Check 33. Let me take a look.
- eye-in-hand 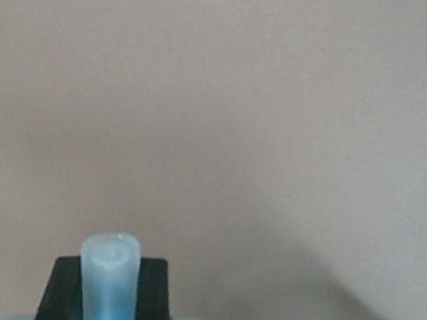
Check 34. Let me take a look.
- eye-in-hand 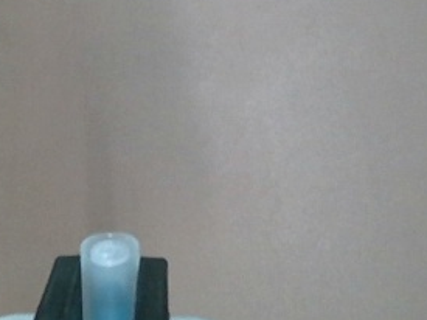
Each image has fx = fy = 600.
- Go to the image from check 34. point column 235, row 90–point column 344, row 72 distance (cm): 6.8
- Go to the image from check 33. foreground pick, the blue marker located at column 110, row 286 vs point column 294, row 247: blue marker located at column 110, row 286
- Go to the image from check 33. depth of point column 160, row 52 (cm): 32.1
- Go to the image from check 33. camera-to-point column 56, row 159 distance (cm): 33.3
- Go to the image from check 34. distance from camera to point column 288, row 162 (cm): 36.2
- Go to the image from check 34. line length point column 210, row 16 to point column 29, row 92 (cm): 13.2
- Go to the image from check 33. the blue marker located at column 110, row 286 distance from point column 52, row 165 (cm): 19.7
